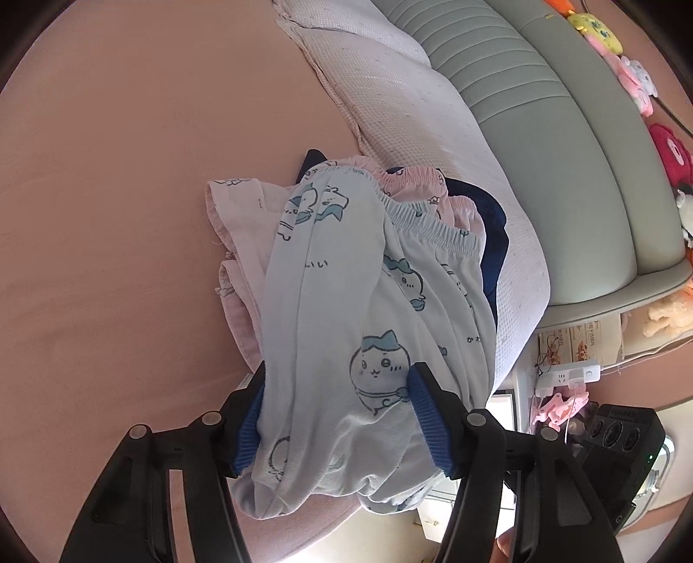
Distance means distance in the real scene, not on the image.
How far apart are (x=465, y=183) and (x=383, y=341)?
20.2 cm

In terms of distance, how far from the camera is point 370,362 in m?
0.107

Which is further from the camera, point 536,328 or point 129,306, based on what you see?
point 536,328

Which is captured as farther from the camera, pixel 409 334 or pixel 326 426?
pixel 409 334

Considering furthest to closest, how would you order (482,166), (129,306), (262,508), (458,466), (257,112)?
(482,166) → (257,112) → (129,306) → (262,508) → (458,466)

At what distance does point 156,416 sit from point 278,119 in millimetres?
261

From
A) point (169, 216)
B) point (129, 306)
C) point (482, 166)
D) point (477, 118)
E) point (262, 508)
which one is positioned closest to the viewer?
point (262, 508)

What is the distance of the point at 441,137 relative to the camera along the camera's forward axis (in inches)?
13.14

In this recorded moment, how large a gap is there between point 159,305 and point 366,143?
0.917 feet

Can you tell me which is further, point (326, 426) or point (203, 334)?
point (203, 334)

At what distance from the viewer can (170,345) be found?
12.3 cm

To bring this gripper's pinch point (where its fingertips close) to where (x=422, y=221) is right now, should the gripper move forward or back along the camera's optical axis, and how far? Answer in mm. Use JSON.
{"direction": "forward", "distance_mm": 37}

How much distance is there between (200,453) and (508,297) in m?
0.332

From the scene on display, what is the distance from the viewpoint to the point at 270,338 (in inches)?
4.07

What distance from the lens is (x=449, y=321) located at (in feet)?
0.457

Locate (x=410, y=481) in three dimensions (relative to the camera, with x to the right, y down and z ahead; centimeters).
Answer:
(3.7, 10.2, 11.8)

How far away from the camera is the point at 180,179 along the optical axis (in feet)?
0.471

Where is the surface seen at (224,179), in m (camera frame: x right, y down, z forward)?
(-0.086, -0.085, 0.166)

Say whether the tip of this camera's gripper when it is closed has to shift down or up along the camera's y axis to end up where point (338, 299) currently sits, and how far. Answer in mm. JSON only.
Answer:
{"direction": "up", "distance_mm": 33}

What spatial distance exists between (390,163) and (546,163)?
41.7cm

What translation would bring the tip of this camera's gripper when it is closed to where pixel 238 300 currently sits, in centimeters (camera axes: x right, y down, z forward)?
(-5.9, -3.3, 1.4)

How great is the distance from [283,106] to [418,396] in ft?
0.922

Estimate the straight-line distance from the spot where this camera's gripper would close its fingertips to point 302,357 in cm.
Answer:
3.6

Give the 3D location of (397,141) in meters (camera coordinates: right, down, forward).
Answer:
(0.064, -0.185, 0.276)

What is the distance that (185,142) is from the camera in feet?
0.488

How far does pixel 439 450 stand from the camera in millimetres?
74

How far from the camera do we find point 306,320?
10.5 centimetres
